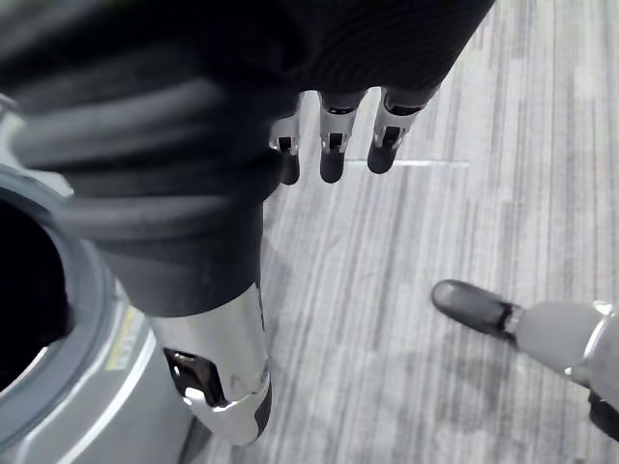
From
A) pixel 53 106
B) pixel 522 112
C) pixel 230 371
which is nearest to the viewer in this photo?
pixel 53 106

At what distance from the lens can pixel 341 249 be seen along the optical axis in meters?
0.633

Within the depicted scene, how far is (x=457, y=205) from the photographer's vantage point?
0.584m

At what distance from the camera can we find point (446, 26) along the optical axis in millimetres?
62

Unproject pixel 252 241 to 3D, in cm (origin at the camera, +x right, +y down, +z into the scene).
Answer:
(-1.0, 0.0, 6.1)

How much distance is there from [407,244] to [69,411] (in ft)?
1.923

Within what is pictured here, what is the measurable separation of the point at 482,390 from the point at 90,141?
1.959 feet

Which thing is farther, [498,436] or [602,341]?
[498,436]

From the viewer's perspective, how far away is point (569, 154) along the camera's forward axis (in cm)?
54.6

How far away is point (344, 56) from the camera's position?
0.202ft

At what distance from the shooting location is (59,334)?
0.359 meters

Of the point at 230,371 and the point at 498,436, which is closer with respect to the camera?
the point at 230,371

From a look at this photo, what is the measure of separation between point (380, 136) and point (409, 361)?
1.580 ft

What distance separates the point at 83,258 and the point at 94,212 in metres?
0.384

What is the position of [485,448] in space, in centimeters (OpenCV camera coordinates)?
(28.4, 31.9, 44.9)

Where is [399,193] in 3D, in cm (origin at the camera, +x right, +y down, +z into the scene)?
(21.1, -10.6, 63.1)

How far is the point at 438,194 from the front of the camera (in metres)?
0.602

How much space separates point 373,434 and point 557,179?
0.571 m

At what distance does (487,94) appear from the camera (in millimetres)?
633

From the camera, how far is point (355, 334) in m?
0.566

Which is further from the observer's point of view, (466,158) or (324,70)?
(466,158)

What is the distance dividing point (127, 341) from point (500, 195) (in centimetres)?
68.5

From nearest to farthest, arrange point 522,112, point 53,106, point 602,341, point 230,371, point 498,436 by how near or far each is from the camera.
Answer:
1. point 53,106
2. point 230,371
3. point 602,341
4. point 498,436
5. point 522,112
